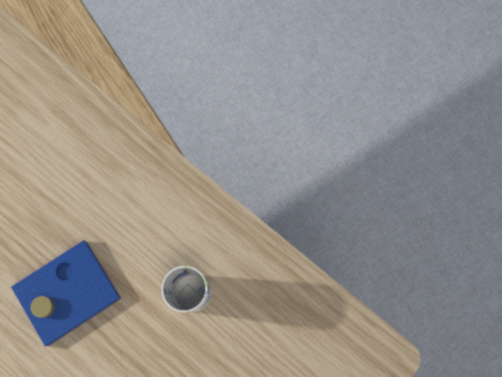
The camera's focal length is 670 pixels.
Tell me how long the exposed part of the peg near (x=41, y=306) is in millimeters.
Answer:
11
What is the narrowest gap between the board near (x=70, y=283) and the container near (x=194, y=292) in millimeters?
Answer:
53
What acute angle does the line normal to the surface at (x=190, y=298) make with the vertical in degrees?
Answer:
0
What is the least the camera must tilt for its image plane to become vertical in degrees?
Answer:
78
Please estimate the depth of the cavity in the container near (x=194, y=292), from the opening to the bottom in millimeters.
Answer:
63
